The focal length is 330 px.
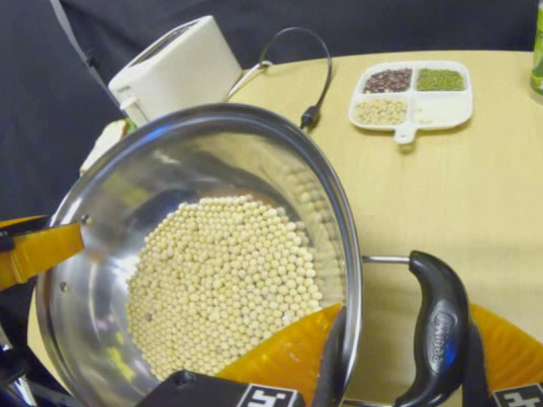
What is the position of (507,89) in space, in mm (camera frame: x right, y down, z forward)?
(243, -143, 258)

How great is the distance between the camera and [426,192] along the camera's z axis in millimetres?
226

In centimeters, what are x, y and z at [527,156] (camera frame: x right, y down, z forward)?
(20.7, -4.4, 20.2)

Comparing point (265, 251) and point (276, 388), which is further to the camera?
point (265, 251)

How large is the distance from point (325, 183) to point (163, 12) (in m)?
0.671

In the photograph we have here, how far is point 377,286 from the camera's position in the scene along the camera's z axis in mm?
198

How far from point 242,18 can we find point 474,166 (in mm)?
562

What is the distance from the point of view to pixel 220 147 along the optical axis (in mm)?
236

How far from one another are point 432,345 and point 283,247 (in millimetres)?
137

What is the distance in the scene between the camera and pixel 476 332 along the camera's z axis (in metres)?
0.095

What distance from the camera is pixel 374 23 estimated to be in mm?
475

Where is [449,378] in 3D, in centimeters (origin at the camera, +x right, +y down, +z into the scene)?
(5.5, 7.2, 8.6)

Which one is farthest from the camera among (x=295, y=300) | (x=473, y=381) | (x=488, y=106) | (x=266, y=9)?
(x=266, y=9)

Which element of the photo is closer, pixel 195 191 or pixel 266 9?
pixel 195 191

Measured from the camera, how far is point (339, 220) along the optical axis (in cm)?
13.6

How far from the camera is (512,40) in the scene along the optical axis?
1.232 feet

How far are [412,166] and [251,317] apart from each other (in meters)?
0.185

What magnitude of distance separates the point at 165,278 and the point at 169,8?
0.620 m

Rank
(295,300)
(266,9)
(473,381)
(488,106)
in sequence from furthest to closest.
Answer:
1. (266,9)
2. (488,106)
3. (295,300)
4. (473,381)

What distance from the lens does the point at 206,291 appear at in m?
0.232

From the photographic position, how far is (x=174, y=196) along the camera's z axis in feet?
0.920

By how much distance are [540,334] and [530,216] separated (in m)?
0.099
